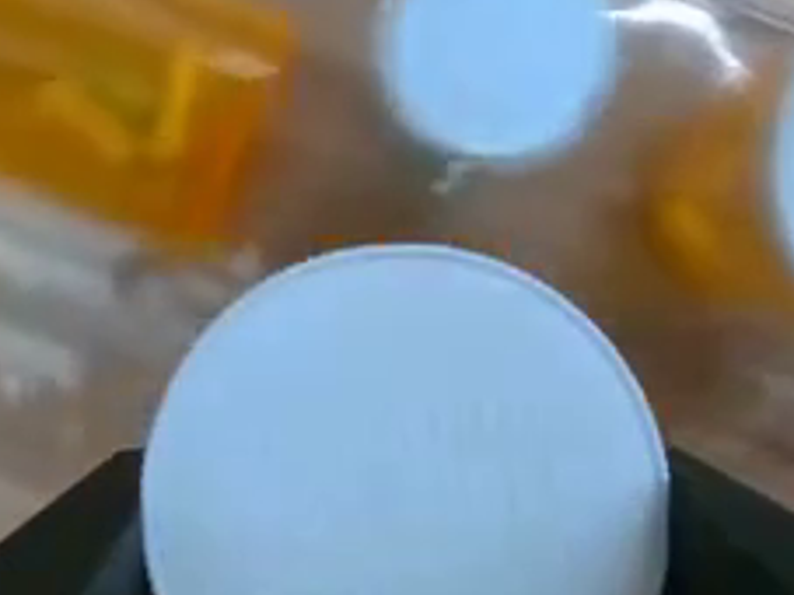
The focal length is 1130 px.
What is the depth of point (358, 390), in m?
0.094
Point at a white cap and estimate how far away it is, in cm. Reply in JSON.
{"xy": [407, 509], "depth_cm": 9.3}
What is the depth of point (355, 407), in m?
0.094
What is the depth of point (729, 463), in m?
0.189
